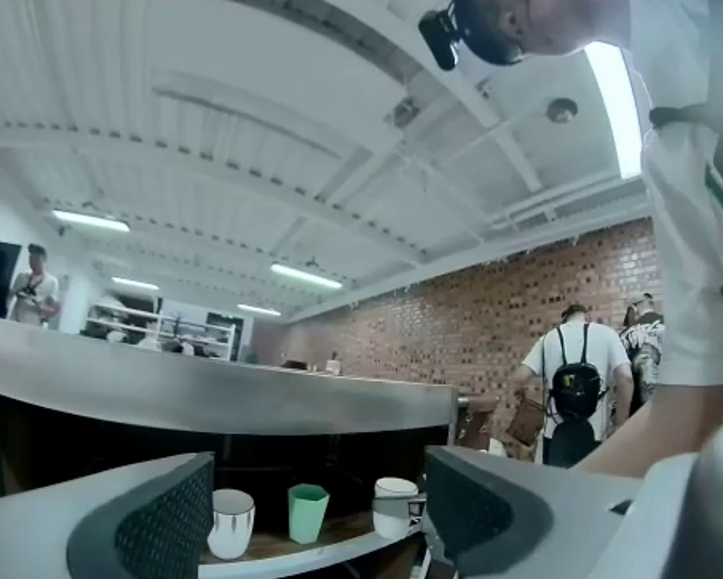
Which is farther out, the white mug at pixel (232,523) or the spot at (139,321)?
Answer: The spot at (139,321).
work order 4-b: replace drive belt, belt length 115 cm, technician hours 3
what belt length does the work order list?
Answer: the work order lists a belt length of 115 cm.
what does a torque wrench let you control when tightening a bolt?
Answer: how much twisting force is applied
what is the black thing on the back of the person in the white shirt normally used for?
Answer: carrying belongings
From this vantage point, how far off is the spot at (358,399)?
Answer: 33 cm.
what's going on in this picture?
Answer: a gripper's wide-angle view shows a few cups on a low shelf under a counter, with people standing around a room with a brick wall and a white ceiling.
